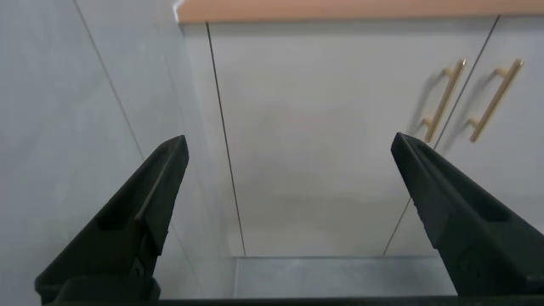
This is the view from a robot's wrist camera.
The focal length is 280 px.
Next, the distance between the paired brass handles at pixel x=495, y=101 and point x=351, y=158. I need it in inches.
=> 9.9
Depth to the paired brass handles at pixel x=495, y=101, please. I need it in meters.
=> 0.442
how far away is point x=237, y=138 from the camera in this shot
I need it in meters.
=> 0.503
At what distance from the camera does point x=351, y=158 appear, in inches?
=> 21.5
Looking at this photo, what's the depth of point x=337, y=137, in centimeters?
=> 50.9
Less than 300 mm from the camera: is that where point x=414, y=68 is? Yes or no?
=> No
